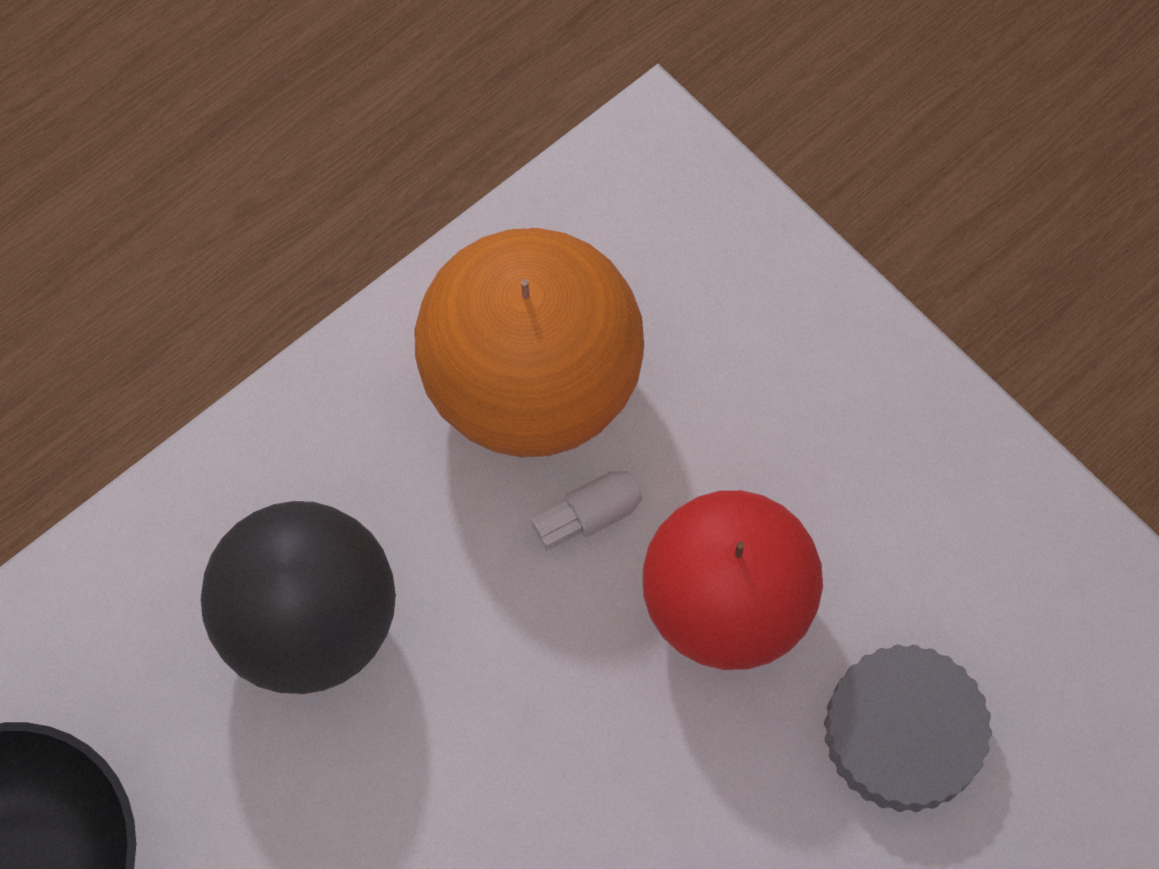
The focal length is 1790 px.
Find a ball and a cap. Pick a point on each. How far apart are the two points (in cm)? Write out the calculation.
Ball: pixel (297, 598), depth ≈ 58.7 cm
Cap: pixel (907, 728), depth ≈ 62.0 cm
Gap in the image plane ≈ 21.2 cm
Depth gap = 62.0 − 58.7 = 3.3 cm
Total distance = √(gap in the image plane² + depth gap²) = √(21.2² + 3.3²) = 21.5 cm
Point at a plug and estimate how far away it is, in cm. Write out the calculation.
Position in the image: (589, 509)
Opposite edges: (538, 535), (636, 484)
Size in pixels = √((636 − 538)² + (535 − 484)²) = 110 px
Actual size ≈ 4.1 cm
Distance from the camera = focal length × actual size ÷ size in pixels = 1790 × 4.1 ÷ 110 = 66.7 cm
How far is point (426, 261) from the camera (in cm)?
70.6
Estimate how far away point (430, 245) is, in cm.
70.8
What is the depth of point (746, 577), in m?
0.596
